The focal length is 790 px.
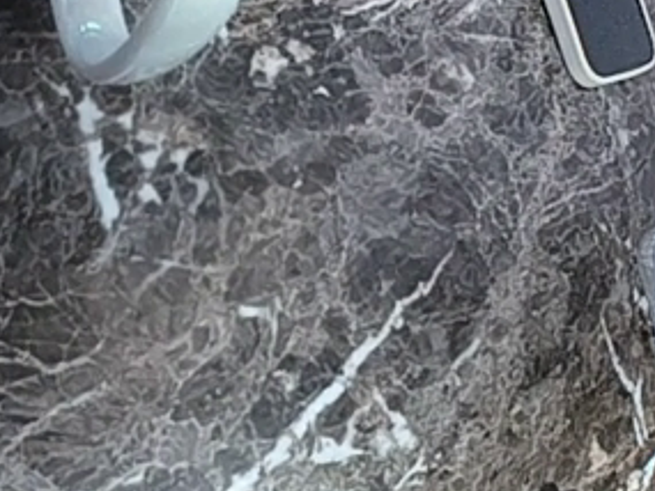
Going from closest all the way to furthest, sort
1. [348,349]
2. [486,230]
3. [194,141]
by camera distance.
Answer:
[194,141] < [348,349] < [486,230]

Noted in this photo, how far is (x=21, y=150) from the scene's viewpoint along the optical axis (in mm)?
210

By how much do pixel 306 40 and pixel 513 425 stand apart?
0.169 meters

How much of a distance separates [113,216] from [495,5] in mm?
199

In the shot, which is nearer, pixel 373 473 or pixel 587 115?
pixel 373 473

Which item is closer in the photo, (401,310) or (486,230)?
(401,310)

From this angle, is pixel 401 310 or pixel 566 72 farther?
pixel 566 72

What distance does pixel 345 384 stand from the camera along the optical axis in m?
0.263

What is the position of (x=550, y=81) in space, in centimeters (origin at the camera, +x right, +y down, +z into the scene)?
(10.3, -7.2, 34.6)

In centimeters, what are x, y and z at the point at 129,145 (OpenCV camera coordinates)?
(-5.9, -3.0, 22.9)

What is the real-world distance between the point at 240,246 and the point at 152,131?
1.77 inches

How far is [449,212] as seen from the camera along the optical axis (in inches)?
11.73

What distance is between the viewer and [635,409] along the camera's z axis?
0.354m

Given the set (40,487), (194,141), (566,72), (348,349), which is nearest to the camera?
(40,487)

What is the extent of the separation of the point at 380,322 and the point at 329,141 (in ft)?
0.213

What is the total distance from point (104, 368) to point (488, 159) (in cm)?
17.4

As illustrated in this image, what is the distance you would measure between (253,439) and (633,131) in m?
0.253

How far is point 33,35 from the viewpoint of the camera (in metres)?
0.215

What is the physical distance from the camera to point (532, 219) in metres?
0.325

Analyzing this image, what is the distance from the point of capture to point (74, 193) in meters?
0.217

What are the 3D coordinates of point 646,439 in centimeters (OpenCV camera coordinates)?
(15.6, 9.6, 35.7)

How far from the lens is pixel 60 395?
0.684ft

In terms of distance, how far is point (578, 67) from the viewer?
348mm
